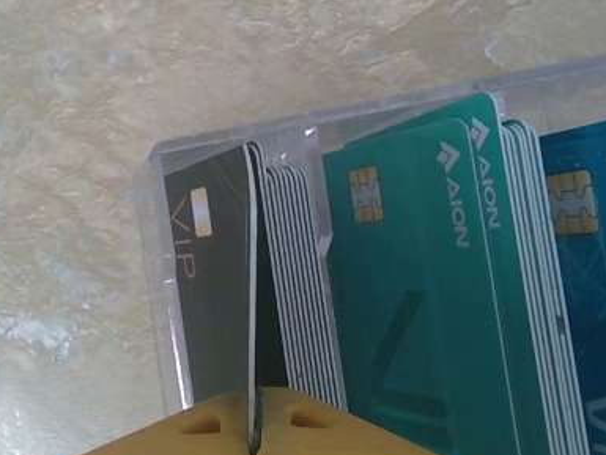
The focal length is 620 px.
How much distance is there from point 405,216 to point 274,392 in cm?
4.4

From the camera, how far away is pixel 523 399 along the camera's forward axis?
0.104m

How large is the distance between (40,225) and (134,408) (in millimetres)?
58

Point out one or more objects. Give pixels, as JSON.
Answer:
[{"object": "clear plastic tray", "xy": [438, 96]}, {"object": "dark grey credit card", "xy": [214, 281]}]

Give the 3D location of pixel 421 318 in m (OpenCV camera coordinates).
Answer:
(0.022, 0.017, 0.119)

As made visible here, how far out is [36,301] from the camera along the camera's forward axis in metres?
0.173

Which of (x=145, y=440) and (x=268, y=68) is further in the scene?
(x=268, y=68)

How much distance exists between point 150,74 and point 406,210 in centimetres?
9.1

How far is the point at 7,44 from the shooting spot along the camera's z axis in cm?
17.3

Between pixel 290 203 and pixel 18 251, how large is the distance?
98 mm

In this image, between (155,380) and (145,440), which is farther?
(155,380)

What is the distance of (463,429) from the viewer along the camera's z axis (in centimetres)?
11.4

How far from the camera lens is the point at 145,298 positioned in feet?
0.562

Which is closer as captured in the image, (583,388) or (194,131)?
(583,388)

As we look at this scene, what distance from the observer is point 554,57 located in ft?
0.543

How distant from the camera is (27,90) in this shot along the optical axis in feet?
0.566

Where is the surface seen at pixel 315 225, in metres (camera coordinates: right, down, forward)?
(0.002, 0.000, 0.118)

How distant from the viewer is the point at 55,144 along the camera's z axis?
0.172m
